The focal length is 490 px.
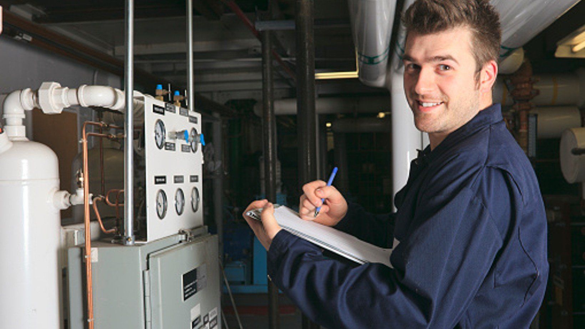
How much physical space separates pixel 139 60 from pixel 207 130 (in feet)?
8.38

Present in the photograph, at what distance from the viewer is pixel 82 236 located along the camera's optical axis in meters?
1.94

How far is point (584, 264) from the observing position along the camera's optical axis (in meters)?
3.72

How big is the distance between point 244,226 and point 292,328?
1.80m

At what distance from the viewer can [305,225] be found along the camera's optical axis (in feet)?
3.92

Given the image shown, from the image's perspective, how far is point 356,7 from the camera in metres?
2.03

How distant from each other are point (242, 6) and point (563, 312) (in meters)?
3.48

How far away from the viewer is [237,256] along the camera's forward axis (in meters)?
5.96

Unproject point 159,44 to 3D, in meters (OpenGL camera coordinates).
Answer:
(-1.44, 1.30, -5.36)

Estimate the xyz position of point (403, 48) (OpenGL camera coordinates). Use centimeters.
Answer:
(57, 60, -256)

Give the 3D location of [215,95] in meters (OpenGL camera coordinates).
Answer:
(-1.15, 1.03, -7.40)

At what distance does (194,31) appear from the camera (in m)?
5.01

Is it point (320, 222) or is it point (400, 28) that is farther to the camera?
point (400, 28)

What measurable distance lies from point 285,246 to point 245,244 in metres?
5.00

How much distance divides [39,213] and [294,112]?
4771 millimetres

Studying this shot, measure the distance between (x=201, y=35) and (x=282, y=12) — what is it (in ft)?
3.49

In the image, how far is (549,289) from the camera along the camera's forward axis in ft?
13.2

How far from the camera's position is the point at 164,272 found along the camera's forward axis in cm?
170

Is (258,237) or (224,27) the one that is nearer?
(258,237)

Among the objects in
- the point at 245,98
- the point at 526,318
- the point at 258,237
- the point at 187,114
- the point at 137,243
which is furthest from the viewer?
the point at 245,98

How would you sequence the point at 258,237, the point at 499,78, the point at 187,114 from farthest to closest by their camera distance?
1. the point at 499,78
2. the point at 187,114
3. the point at 258,237

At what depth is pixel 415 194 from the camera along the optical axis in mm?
1062
